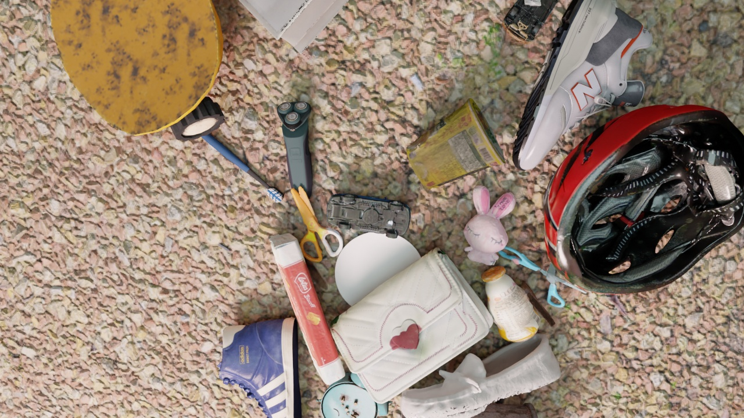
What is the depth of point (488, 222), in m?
0.730
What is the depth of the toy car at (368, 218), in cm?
76.4
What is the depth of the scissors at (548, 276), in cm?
75.4
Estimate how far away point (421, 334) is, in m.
0.703
